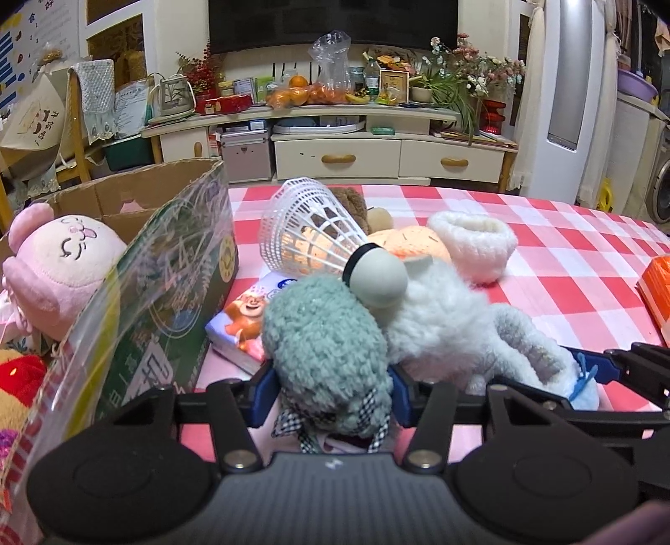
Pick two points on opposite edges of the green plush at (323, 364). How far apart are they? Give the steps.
Actual span ≈ 4.3 cm
Endpoints: (275, 370), (387, 358)
Span in the image = √((387 - 275)² + (370 - 358)²) = 113 px
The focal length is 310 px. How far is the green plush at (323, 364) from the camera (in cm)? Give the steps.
Depth = focal length × actual span / span in the image = 310 × 4.3 / 113 = 11.8 cm
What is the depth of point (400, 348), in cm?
12.7
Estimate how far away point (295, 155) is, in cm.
114.3
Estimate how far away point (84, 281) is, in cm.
14.6
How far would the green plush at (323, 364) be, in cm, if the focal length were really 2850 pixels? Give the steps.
Depth = focal length × actual span / span in the image = 2850 × 4.3 / 113 = 108.5 cm
